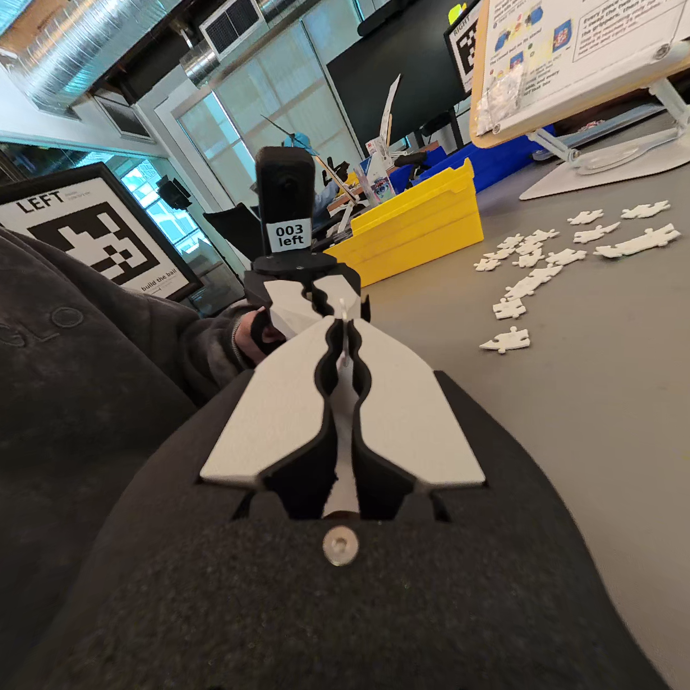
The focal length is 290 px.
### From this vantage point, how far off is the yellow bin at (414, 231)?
Roughly 49.5 cm from the viewpoint.

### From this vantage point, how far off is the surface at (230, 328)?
Roughly 37.1 cm from the viewpoint.

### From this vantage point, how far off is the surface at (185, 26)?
Roughly 349.4 cm from the viewpoint.

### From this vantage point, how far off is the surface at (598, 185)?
Roughly 43.4 cm from the viewpoint.

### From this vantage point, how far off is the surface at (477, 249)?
Roughly 46.8 cm from the viewpoint.

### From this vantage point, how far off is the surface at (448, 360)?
Roughly 29.3 cm from the viewpoint.

